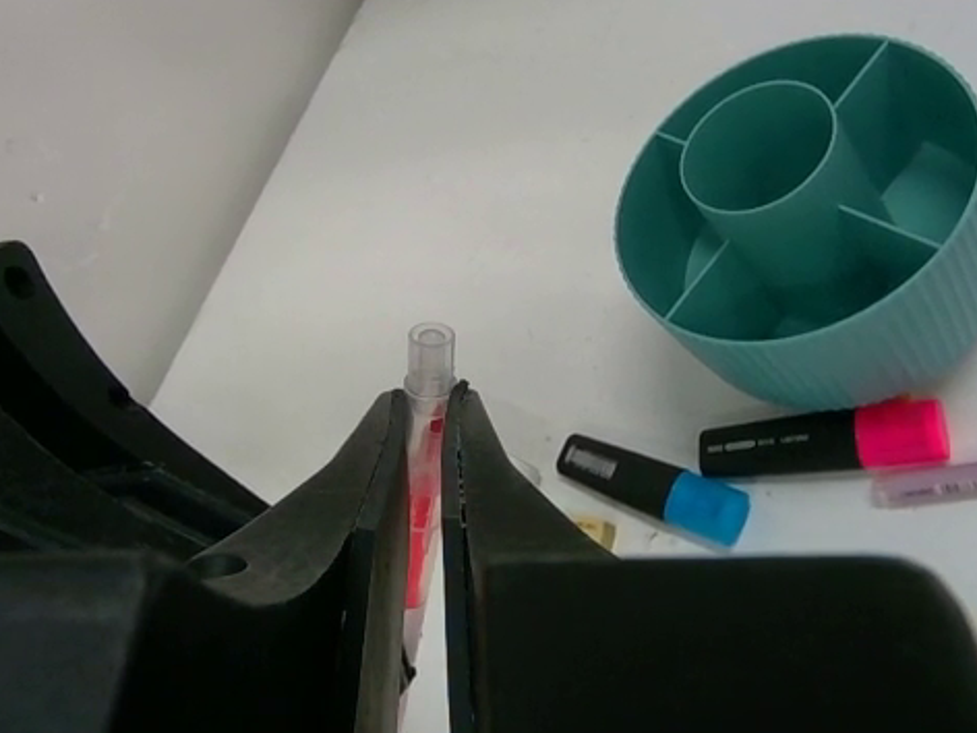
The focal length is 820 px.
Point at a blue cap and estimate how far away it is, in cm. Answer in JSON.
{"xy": [708, 508], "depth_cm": 36.5}
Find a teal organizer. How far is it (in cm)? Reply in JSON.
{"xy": [814, 232], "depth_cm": 30.9}
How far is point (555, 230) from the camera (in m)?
0.54
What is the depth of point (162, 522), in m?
0.16
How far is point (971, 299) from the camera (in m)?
0.30
